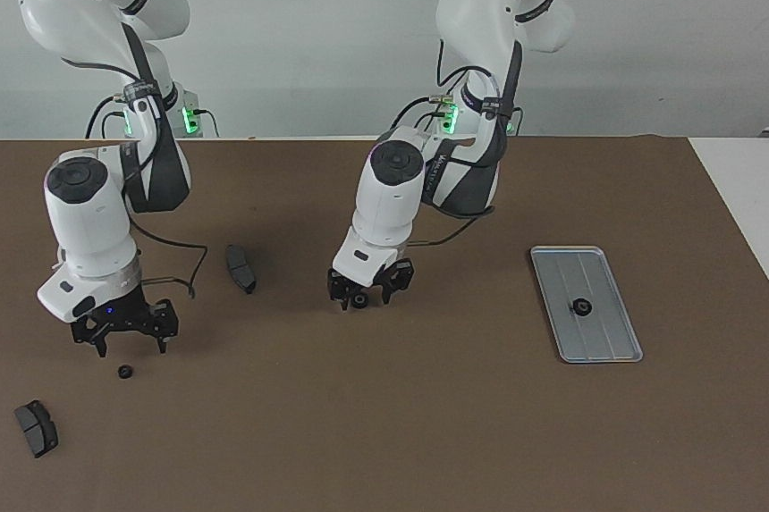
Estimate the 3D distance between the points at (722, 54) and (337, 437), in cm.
191.1
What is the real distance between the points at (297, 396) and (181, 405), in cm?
18.5
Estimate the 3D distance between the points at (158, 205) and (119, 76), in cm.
18.0
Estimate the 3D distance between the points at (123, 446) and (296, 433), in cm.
26.5
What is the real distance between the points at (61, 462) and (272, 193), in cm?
61.4
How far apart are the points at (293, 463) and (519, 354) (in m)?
0.423
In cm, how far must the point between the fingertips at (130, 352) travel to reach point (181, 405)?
11.8
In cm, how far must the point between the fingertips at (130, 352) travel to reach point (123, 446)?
14.2
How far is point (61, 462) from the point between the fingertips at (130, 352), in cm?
18.5
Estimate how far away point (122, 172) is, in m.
0.716
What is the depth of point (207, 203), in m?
1.132
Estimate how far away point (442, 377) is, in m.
0.919
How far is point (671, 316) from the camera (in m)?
0.998
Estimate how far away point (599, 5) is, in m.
1.699
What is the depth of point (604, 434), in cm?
86.6
